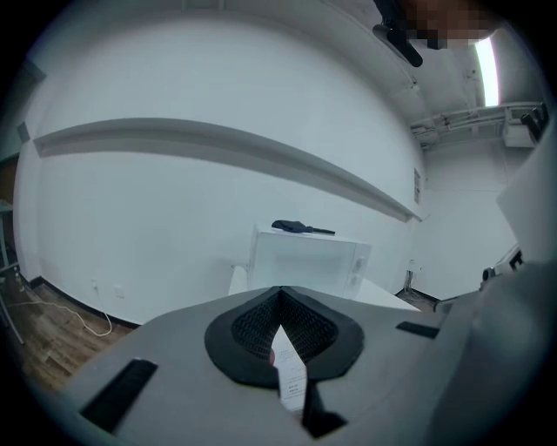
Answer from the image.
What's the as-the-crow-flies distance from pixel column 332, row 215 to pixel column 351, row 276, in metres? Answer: 0.660 metres.
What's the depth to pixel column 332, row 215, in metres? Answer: 1.035 metres.
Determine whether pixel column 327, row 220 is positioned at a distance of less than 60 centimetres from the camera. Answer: No.
